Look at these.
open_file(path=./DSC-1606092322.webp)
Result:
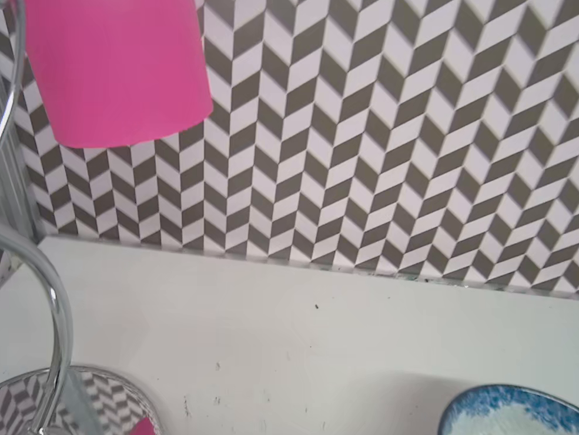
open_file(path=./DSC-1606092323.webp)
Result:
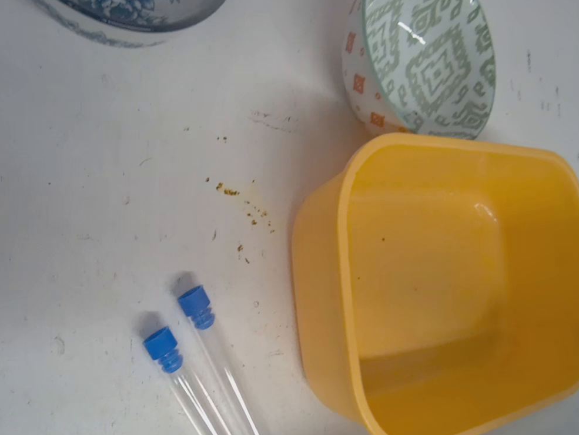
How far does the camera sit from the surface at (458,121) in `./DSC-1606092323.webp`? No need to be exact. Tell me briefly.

About 320 millimetres from the camera.

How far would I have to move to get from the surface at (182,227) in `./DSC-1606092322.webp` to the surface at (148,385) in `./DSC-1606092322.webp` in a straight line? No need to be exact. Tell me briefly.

Roughly 199 millimetres.

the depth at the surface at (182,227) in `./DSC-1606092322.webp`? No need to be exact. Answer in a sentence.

Its depth is about 436 millimetres.

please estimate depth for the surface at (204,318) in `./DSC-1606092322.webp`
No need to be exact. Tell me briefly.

About 338 millimetres.

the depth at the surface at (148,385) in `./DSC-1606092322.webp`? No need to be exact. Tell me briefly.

Roughly 268 millimetres.

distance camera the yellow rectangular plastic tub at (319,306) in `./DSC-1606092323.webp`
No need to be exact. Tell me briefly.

Around 227 millimetres.

